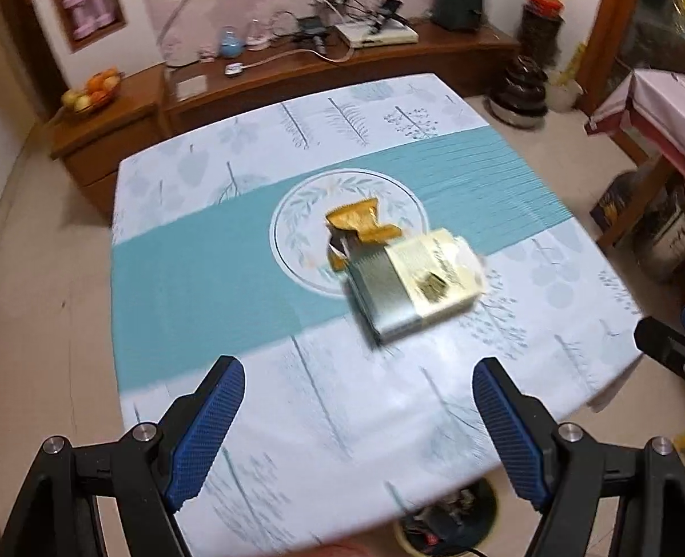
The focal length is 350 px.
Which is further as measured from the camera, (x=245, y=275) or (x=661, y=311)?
(x=661, y=311)

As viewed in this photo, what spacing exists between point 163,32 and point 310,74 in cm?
81.9

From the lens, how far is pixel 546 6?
133.1 centimetres

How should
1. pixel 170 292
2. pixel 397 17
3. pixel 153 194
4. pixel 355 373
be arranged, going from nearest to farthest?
pixel 355 373, pixel 170 292, pixel 153 194, pixel 397 17

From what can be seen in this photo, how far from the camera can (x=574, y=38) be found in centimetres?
151.7

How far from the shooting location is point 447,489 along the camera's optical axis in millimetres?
303

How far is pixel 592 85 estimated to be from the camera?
164.5 cm

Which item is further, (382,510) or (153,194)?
(153,194)

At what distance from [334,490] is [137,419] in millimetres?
245

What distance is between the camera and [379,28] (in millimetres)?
1405

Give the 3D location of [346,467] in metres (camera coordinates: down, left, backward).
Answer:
(0.191, -0.001, -0.320)

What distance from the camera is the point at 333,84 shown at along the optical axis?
1.430 m

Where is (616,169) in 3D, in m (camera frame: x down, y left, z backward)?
(-0.618, -1.573, -1.513)

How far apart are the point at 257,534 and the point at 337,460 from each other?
122 mm

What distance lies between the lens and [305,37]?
1438 millimetres

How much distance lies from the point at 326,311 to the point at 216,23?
1.702 meters

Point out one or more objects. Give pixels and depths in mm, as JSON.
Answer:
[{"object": "tablecloth", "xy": [233, 280], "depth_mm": 435}, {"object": "crumpled orange wrapper", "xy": [361, 225], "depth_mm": 433}, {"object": "round bin", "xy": [447, 521], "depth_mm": 699}]

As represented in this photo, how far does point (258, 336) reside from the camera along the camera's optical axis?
0.396 metres
